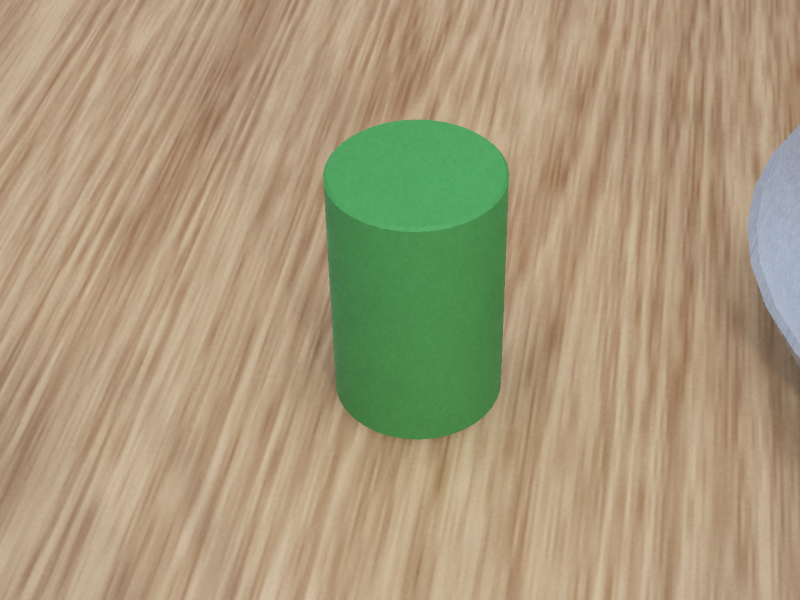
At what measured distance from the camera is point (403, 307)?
0.453 meters

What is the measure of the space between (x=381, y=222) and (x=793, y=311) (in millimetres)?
156

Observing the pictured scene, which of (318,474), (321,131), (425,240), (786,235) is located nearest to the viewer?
(425,240)

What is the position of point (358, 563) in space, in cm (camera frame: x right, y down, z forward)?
(-1.2, 7.9, 45.3)

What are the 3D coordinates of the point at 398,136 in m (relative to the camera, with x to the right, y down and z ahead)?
(0.000, -0.050, 0.467)

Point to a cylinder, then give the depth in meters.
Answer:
(417, 275), 0.444 meters

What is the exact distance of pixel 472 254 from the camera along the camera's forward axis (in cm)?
44.5

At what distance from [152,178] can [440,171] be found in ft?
0.601

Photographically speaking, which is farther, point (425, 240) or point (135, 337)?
point (135, 337)

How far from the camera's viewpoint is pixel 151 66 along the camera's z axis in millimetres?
660

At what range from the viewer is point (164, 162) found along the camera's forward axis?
1.992ft

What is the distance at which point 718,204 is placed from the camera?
1.906 feet

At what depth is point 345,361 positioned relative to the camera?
19.06 inches

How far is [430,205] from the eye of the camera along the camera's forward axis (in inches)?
17.35

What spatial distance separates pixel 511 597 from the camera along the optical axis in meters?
0.443

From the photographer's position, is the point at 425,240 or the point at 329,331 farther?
the point at 329,331

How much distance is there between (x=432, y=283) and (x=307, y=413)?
0.080 metres

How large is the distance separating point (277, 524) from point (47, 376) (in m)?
0.106
